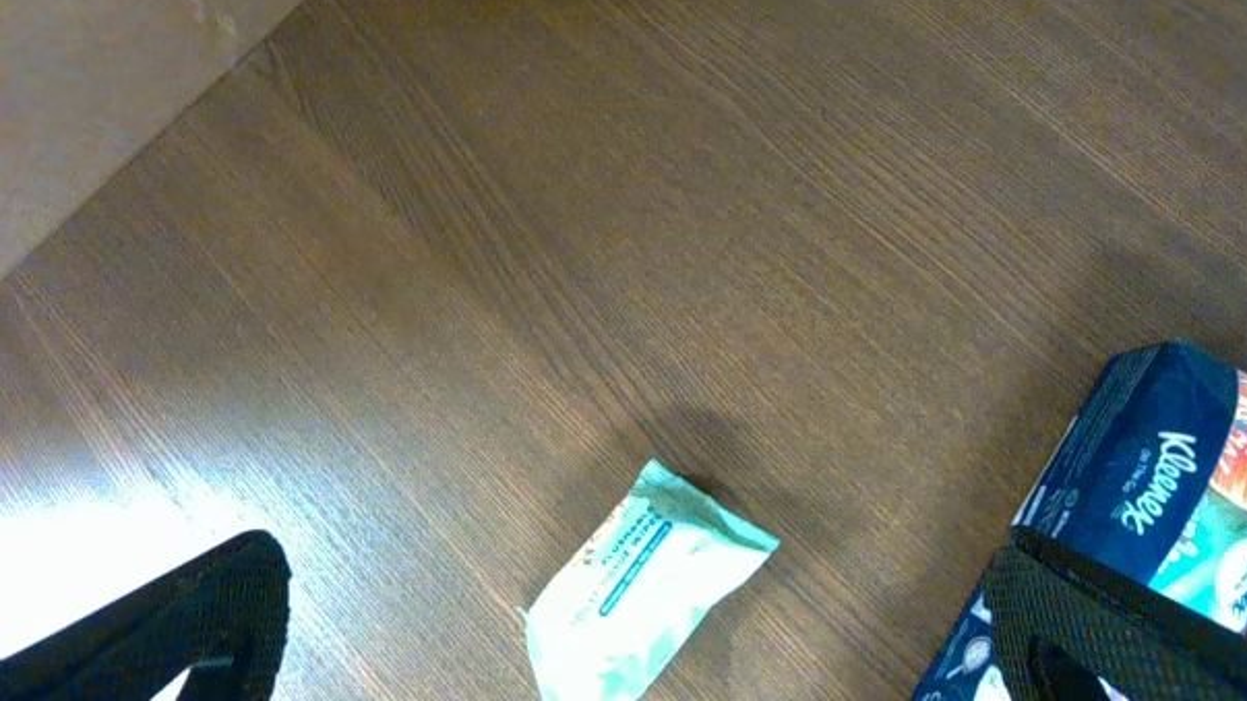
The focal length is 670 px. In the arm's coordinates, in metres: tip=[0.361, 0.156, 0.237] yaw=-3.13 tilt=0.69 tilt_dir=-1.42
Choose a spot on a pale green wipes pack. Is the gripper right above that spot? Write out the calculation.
Pale green wipes pack: at (673, 553)
Where the gripper would land: (712, 513)
Gap right in the picture ~ -0.016 m
Gap up in the picture ~ -0.017 m
Picture right, in the arm's axes = (cos(yaw), sin(yaw)) = (cos(-3.13), sin(-3.13)) = (-1.000, -0.012)
Picture up, in the arm's axes = (-sin(yaw), cos(yaw)) = (0.012, -1.000)
Move = gap right * picture right + gap up * picture up = -0.016 * (-1.000, -0.012) + (-0.017) * (0.012, -1.000) = (0.016, 0.017) m
Goal = tip + move = (0.361, 0.156) + (0.016, 0.017) = (0.377, 0.173) m
Length of the move = sqrt(0.016**2 + 0.017**2) = 0.023 m
Lined up (within 0.02 m)? 0.023 >= 0.02, so no
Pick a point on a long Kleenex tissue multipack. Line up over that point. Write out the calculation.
Long Kleenex tissue multipack: at (1179, 491)
Where the gripper would land: (712, 513)
Gap right in the picture ~ 0.182 m
Gap up in the picture ~ 0.011 m
Picture right, in the arm's axes = (cos(yaw), sin(yaw)) = (cos(-3.13), sin(-3.13)) = (-1.000, -0.012)
Picture up, in the arm's axes = (-sin(yaw), cos(yaw)) = (0.012, -1.000)
Move = gap right * picture right + gap up * picture up = 0.182 * (-1.000, -0.012) + 0.011 * (0.012, -1.000) = (-0.182, -0.013) m
Goal = tip + move = (0.361, 0.156) + (-0.182, -0.013) = (0.179, 0.143) m
Length of the move = sqrt((-0.182)**2 + (-0.013)**2) = 0.182 m
Lined up before the move (within 0.02 m)? 0.182 >= 0.02, so no
